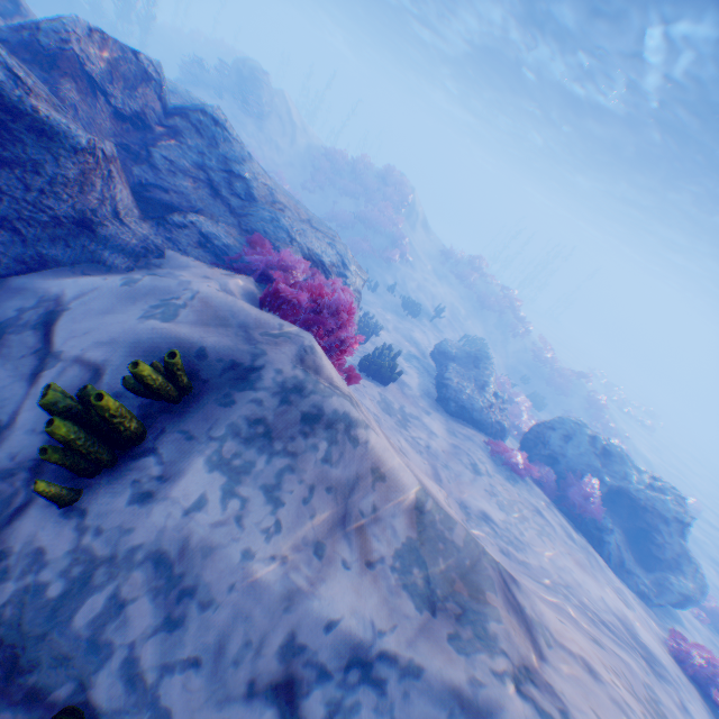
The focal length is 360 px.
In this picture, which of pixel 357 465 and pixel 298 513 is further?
pixel 357 465

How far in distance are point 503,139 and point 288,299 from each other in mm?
45788

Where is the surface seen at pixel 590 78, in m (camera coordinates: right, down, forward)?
(10.95, -13.34, 17.05)

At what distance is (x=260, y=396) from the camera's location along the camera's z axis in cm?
312

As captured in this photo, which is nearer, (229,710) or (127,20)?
(229,710)

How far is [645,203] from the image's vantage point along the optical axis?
91.4 feet

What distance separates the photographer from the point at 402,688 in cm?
248

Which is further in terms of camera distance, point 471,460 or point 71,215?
point 471,460

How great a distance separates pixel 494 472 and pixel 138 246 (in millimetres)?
8446

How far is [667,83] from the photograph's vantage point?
13.8m

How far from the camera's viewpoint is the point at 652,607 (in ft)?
29.1

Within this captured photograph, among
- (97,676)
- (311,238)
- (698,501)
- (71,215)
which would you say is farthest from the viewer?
(698,501)

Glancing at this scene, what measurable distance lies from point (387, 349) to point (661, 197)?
25.5 m

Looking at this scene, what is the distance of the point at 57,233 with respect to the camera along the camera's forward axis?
4801 mm

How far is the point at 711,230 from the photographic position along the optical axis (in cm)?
2392

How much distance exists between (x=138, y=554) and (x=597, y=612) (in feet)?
22.7

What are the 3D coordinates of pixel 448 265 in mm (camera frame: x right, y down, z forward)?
(6036, -6340, 24297)

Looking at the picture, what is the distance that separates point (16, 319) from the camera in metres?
3.96

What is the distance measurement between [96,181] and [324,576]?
5.57 m

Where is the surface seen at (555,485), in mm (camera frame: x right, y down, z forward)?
(5666, 3653, 10391)

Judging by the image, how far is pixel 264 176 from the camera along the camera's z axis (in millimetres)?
7602

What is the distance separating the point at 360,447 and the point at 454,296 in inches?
795

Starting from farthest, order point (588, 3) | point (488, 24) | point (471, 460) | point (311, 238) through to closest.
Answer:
point (488, 24)
point (588, 3)
point (471, 460)
point (311, 238)
